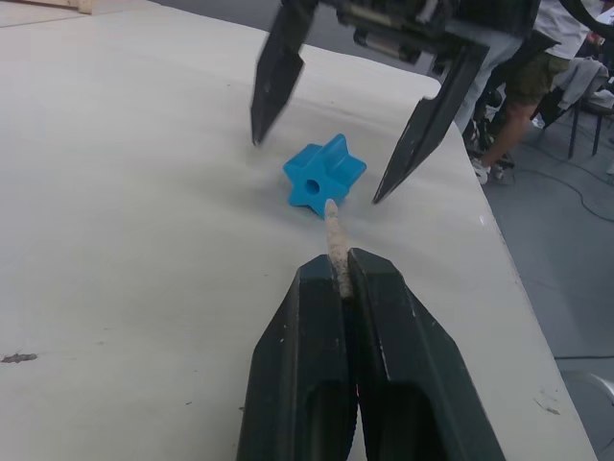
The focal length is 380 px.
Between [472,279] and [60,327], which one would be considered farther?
[472,279]

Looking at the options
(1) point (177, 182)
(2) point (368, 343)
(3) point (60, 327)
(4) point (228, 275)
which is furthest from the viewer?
(1) point (177, 182)

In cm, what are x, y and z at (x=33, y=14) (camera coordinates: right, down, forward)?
(-25.6, -20.1, 35.1)

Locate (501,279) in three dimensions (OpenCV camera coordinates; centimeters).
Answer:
(8.8, 2.2, 17.0)

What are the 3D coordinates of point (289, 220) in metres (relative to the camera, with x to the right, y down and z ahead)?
(-0.008, -0.004, 0.171)

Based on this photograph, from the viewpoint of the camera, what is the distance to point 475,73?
159mm

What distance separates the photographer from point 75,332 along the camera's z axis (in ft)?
0.350

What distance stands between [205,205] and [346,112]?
170mm

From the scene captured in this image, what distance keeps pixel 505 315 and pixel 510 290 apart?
19 mm

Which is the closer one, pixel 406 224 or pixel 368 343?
pixel 368 343

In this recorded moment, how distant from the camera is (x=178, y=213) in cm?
15.7

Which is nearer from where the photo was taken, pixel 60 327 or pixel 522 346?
pixel 60 327

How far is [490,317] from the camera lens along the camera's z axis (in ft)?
0.488

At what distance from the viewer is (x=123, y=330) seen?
110 mm

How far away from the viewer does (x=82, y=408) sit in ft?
0.300

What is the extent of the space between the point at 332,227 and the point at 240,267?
0.040 meters

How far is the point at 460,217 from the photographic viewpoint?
0.683 ft

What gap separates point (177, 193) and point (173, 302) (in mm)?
63

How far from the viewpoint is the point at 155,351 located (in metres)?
0.107

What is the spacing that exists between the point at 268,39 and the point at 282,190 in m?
0.071

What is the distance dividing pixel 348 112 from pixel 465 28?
159 mm

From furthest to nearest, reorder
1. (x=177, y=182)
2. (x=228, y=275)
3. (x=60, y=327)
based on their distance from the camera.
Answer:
(x=177, y=182)
(x=228, y=275)
(x=60, y=327)

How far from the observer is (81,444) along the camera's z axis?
3.37 inches
